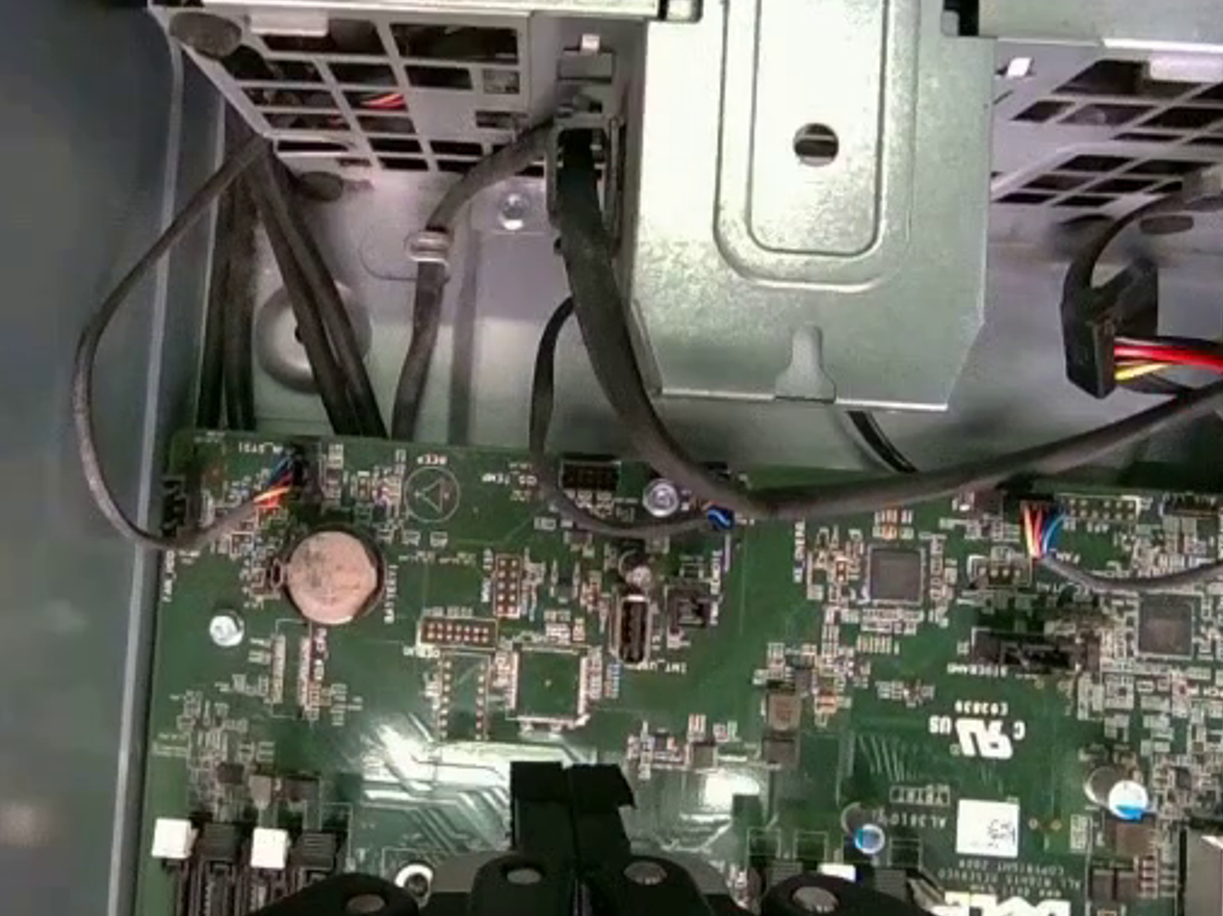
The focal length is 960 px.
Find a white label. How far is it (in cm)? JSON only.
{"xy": [987, 825], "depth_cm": 20.4}
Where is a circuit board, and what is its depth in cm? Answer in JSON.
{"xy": [868, 699], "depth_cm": 20.7}
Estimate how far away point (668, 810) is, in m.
0.207
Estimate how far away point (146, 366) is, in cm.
20.6
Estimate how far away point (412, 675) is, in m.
0.211
